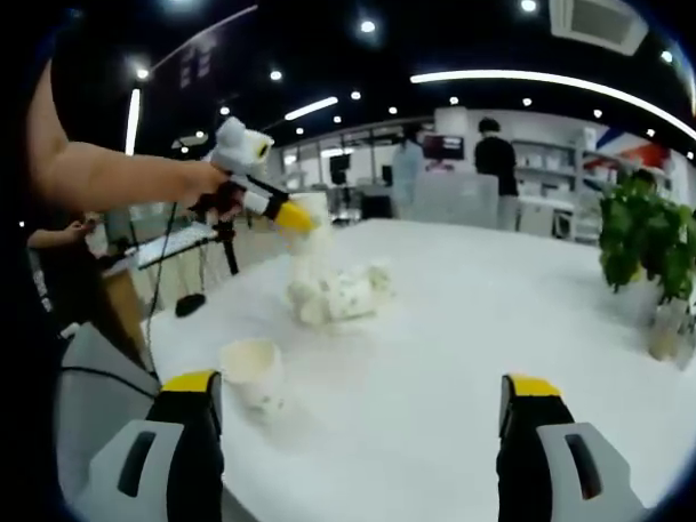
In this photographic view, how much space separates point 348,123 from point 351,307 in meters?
5.59

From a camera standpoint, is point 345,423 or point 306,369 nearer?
point 345,423

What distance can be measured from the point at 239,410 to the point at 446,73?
3920 millimetres

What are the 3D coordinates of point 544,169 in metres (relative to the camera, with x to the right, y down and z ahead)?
(3.650, -1.772, 3.179)

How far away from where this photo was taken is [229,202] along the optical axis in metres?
0.30

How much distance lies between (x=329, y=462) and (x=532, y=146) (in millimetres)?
5191

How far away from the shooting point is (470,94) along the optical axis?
3.51 meters

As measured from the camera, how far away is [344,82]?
340.3cm

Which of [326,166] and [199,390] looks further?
[326,166]

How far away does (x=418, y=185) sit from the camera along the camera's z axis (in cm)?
120.2

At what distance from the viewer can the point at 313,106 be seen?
3.99 meters

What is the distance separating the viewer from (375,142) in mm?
5017

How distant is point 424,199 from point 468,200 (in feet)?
0.77

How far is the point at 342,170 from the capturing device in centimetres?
472.7

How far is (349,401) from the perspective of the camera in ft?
0.86

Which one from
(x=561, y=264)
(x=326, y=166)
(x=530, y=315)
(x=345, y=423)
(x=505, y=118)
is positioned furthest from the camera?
(x=326, y=166)

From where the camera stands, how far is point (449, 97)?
3.75 m

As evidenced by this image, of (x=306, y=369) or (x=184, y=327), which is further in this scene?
(x=184, y=327)

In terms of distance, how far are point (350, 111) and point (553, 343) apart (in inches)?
228.77

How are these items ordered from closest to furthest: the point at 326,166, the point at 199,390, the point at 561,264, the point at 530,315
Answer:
the point at 199,390 → the point at 530,315 → the point at 561,264 → the point at 326,166

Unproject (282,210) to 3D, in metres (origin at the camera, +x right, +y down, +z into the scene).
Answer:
(-0.083, -0.064, 0.295)

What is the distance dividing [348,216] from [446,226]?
404.8 cm

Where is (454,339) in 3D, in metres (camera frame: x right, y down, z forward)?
(0.170, 0.126, 0.348)
